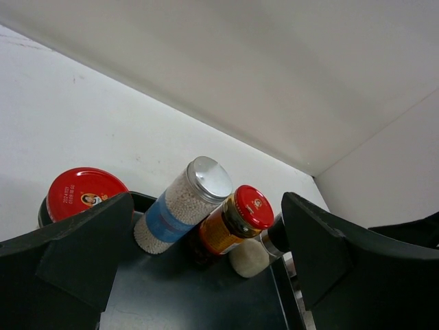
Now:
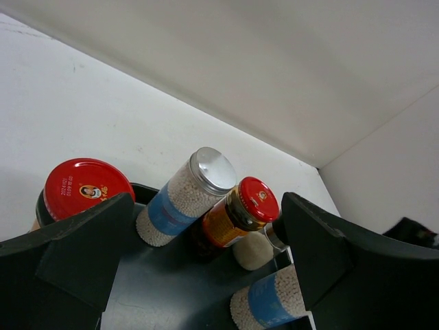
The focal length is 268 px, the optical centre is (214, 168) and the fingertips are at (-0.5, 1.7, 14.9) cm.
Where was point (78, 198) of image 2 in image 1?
[80, 205]
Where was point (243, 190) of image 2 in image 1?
[238, 198]
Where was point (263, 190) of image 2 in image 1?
[258, 198]
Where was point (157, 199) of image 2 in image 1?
[155, 206]
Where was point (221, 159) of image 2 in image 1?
[218, 167]
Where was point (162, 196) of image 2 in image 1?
[160, 204]
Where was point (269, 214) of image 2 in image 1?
[265, 221]
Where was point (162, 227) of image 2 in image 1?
[160, 234]
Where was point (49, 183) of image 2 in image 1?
[52, 192]
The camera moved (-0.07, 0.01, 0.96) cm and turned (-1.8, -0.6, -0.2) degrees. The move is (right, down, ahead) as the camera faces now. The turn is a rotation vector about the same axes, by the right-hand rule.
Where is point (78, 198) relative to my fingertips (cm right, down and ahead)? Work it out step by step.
Match in image 1: (80, 205)
Lens distortion: small
Corrected for the turn = (80, 205) rotated by (1.8, 0.6, 0.2) degrees = (84, 196)
Parallax in x = 84 - 78 = 6 px, too small to triangulate
Depth by eye ≈ 19.3 cm
Right of the camera = (x - centre x) × depth / focal length = (78 - 214) × 19.3 / 268 = -9.8 cm
Down from the camera = (y - centre y) × depth / focal length = (198 - 168) × 19.3 / 268 = 2.2 cm
Offset = (right, down, depth) - fingertips = (-9.8, 2.2, 19.3) - (-0.5, 1.7, 14.9) = (-9.3, 0.5, 4.4) cm
Would closing now pinch that exact spot? no
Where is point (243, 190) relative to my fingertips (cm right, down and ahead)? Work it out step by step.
Match in image 1: (238, 198)
Lens distortion: small
Corrected for the turn = (238, 198) rotated by (1.8, 0.6, 0.2) degrees = (241, 190)
Parallax in x = 241 - 243 = -2 px, too small to triangulate
Depth by eye ≈ 33.3 cm
Right of the camera = (x - centre x) × depth / focal length = (243 - 214) × 33.3 / 268 = 3.6 cm
Down from the camera = (y - centre y) × depth / focal length = (190 - 168) × 33.3 / 268 = 2.7 cm
Offset = (right, down, depth) - fingertips = (3.6, 2.7, 33.3) - (-0.5, 1.7, 14.9) = (4.1, 1.0, 18.4) cm
Would closing now pinch that exact spot? no
